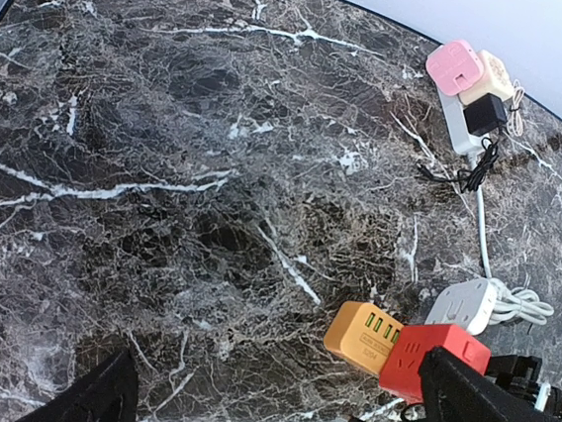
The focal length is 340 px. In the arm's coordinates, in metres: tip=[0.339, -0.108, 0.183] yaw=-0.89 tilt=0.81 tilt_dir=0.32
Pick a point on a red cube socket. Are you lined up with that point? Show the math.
Red cube socket: at (399, 377)
Spot straight below the gripper: (205, 330)
Offset right in the picture: about 0.137 m
Offset up in the picture: about -0.042 m
Picture right, in the arm's axes = (cos(yaw), sin(yaw)) = (cos(-0.89), sin(-0.89)) = (0.629, -0.777)
Picture up, in the arm's axes = (-sin(yaw), cos(yaw)) = (0.777, 0.629)
Move = offset right * picture right + offset up * picture up = 0.137 * (0.629, -0.777) + (-0.042) * (0.777, 0.629) = (0.054, -0.133) m
Goal = tip + move = (0.339, -0.108) + (0.054, -0.133) = (0.393, -0.241) m
Distance to move = sqrt(0.054^2 + (-0.133)^2) = 0.144 m
Lined up (within 0.02 m)? 0.144 >= 0.02, so no
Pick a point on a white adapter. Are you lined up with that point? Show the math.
White adapter: at (465, 305)
Spot straight below the gripper: (205, 330)
Offset right in the picture: about 0.203 m
Offset up in the picture: about 0.009 m
Picture right, in the arm's axes = (cos(yaw), sin(yaw)) = (cos(-0.89), sin(-0.89)) = (0.629, -0.777)
Picture up, in the arm's axes = (-sin(yaw), cos(yaw)) = (0.777, 0.629)
Move = offset right * picture right + offset up * picture up = 0.203 * (0.629, -0.777) + 0.009 * (0.777, 0.629) = (0.135, -0.152) m
Goal = tip + move = (0.339, -0.108) + (0.135, -0.152) = (0.474, -0.260) m
Distance to move = sqrt(0.135^2 + (-0.152)^2) = 0.203 m
Lined up (within 0.02 m)? 0.203 >= 0.02, so no
